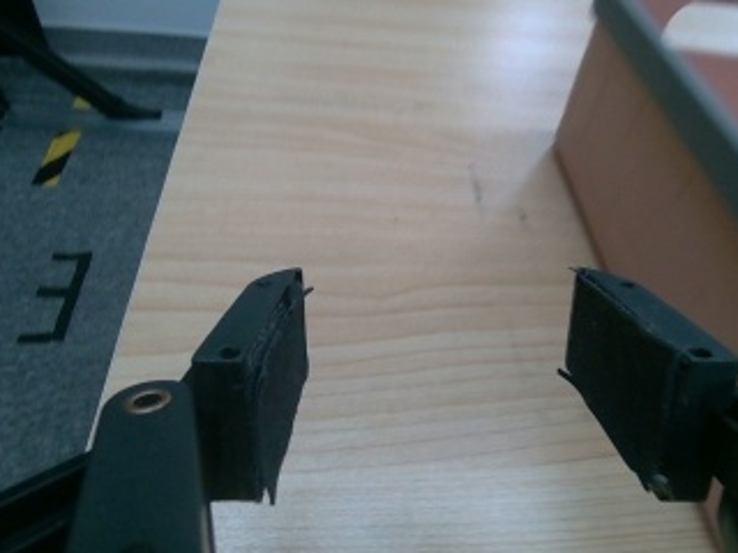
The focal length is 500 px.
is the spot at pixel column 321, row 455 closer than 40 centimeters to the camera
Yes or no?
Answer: Yes.
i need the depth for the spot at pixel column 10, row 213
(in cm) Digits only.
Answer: 105.5
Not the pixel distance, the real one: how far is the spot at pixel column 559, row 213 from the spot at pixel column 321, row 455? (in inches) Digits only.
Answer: 6.6
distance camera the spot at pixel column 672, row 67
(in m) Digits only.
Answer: 0.168
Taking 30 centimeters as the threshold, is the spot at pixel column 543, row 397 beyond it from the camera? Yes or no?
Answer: No.
